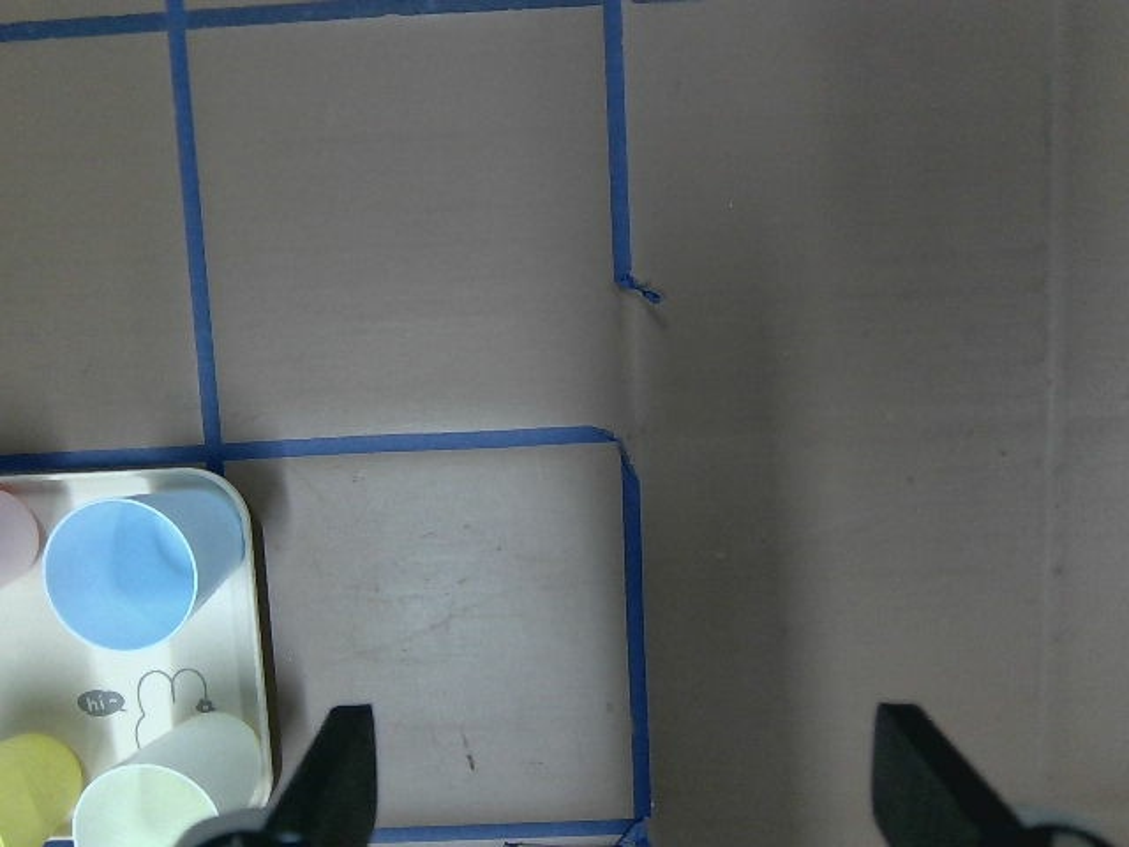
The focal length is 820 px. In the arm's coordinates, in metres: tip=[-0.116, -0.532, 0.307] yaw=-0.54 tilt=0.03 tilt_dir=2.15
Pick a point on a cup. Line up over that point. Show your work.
Cup: pixel (131, 563)
Where the gripper would land: (603, 475)
Offset right in the picture ≈ -0.263 m
Offset up in the picture ≈ -0.044 m
Picture right, in the arm's axes = (cos(yaw), sin(yaw)) = (cos(-0.54), sin(-0.54)) = (0.858, -0.514)
Picture up, in the arm's axes = (-sin(yaw), cos(yaw)) = (0.514, 0.858)
Move = offset right · picture right + offset up · picture up = -0.263 · (0.858, -0.514) + (-0.044) · (0.514, 0.858) = (-0.248, 0.097) m
New position = tip + move = (-0.116, -0.532) + (-0.248, 0.097) = (-0.364, -0.435) m
Distance to move = √((-0.248)² + 0.097²) = 0.266 m
Lined up before moving (within 0.02 m)? 0.266 ≥ 0.02, so no
